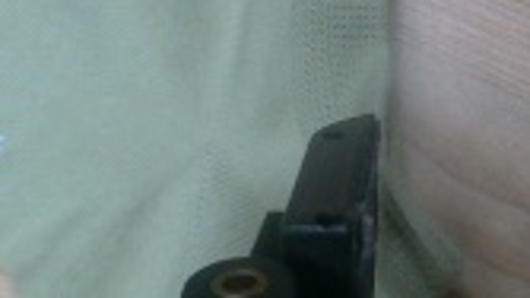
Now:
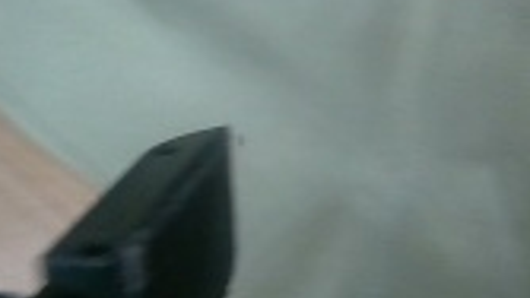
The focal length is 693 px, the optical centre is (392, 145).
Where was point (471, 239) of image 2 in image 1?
hidden
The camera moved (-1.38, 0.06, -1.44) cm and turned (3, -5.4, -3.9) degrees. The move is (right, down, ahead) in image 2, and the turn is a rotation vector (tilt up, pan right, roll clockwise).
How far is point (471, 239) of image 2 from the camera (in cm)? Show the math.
In image 1: hidden, so can't triangulate
Depth by eye ≈ 14.2 cm
